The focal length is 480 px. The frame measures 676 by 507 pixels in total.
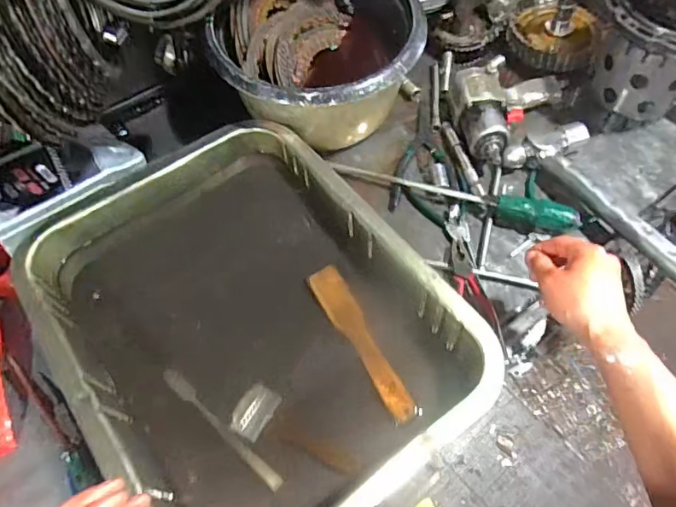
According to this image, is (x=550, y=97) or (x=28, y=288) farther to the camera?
(x=550, y=97)

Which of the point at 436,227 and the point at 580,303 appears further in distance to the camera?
the point at 436,227

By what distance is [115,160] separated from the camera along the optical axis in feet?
2.362

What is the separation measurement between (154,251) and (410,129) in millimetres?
434

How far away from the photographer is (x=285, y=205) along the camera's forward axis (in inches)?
28.60

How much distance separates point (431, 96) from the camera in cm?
82.0

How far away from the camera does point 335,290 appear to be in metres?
0.593

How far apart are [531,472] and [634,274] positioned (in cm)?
83.4

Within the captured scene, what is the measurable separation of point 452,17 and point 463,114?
0.785 ft

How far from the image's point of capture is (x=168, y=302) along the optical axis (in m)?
0.686

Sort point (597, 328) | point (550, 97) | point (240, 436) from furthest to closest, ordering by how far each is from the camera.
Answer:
point (550, 97) → point (240, 436) → point (597, 328)

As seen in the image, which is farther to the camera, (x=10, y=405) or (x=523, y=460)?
(x=523, y=460)

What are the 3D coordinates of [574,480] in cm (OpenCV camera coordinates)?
(68.1, 65.1, 129.3)

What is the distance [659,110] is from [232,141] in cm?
65.4

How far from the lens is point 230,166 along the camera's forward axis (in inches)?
27.58

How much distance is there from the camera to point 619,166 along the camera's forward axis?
0.732m

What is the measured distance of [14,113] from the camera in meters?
0.516

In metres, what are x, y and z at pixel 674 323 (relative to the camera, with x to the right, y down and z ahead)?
(1.069, 0.222, 1.454)

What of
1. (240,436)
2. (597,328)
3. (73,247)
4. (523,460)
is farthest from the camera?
(523,460)

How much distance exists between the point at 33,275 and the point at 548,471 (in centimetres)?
131.6

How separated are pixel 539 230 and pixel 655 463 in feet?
1.207

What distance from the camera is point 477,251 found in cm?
66.9

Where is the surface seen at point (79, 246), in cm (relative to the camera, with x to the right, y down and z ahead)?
(-32.1, -0.6, 63.3)
